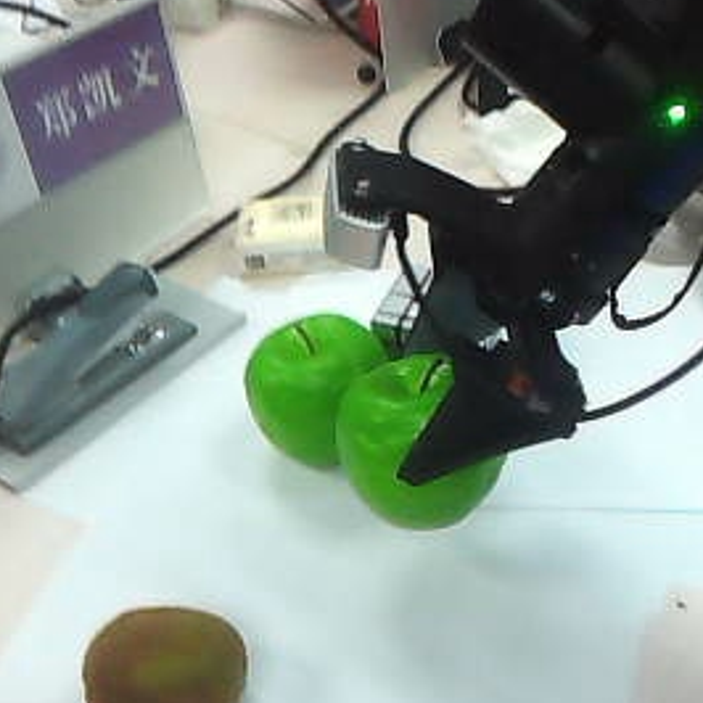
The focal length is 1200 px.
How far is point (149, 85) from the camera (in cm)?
76.6
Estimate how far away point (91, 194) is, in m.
0.764
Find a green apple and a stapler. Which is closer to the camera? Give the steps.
Green apple: at (315, 355), depth ≈ 62.9 cm
Stapler: at (114, 334), depth ≈ 71.1 cm
Comparison: 62.9 < 71.1
Closer to the camera: green apple
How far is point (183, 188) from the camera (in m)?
0.829
